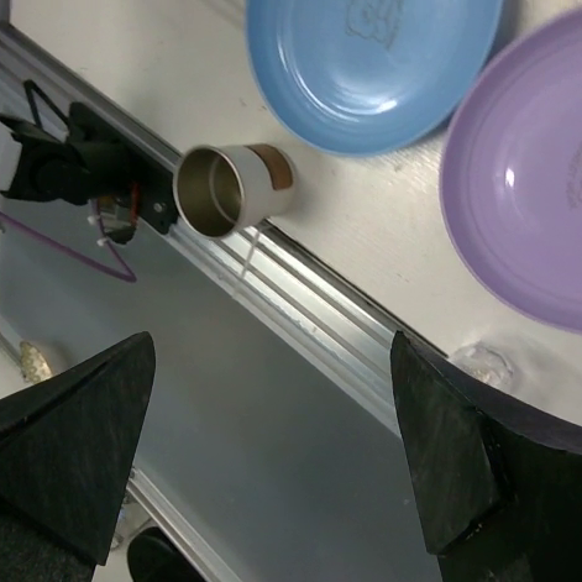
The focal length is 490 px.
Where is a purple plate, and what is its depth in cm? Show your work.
Location: (556, 174)
Endpoints: (557, 19), (557, 325)
Span in the image = 325 − 19 = 306 px
Real span ≈ 19.1 cm
Depth = focal length × real span / span in the image = 490 × 19.1 / 306 = 30.6 cm
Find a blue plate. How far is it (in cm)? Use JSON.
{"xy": [361, 69], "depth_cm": 37.3}
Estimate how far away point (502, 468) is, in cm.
7.0
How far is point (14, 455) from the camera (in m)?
0.074
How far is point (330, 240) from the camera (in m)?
0.440
